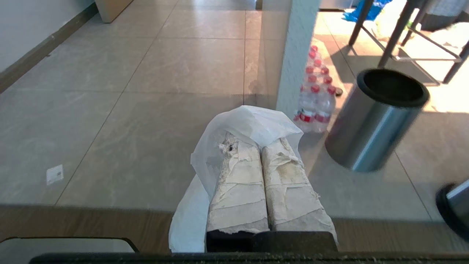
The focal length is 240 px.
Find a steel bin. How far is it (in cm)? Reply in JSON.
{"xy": [373, 121], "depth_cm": 74.5}
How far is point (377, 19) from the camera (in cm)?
175.0
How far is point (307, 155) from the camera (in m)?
0.960
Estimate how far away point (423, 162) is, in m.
0.942
